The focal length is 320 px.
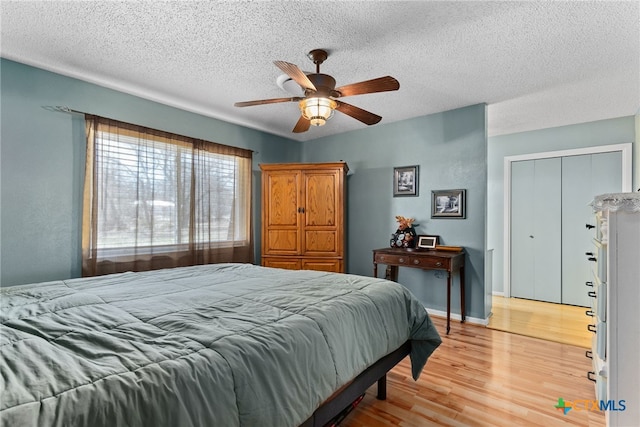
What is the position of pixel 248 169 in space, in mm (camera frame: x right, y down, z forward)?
(-941, -579, 4238)

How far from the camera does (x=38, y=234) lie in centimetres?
265

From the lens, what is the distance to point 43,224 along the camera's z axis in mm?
2672

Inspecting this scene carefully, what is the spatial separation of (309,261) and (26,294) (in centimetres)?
281

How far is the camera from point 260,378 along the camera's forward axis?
3.50 ft

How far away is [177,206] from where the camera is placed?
3.48 metres

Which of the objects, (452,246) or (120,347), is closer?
(120,347)

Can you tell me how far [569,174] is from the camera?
4.28 m

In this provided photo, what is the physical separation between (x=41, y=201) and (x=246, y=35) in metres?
2.16

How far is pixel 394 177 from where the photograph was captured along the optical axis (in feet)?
13.9

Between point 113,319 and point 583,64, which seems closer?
point 113,319

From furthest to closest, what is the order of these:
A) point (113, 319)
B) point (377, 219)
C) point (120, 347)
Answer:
point (377, 219)
point (113, 319)
point (120, 347)

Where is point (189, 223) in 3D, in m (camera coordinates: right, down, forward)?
(-1.45, 0.11, 3.58)

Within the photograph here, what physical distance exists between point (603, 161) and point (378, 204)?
112 inches

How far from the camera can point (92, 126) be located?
9.52ft

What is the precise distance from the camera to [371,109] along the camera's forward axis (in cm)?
369

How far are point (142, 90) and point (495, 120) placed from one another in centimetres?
411

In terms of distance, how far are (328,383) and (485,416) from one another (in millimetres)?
1190

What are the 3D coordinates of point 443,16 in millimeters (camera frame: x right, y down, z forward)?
(761, -1214, 1985)

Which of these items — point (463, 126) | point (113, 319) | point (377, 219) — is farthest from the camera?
point (377, 219)

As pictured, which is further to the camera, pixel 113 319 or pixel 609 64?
pixel 609 64

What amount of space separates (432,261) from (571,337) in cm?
149

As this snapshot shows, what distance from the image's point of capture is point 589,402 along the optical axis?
203cm
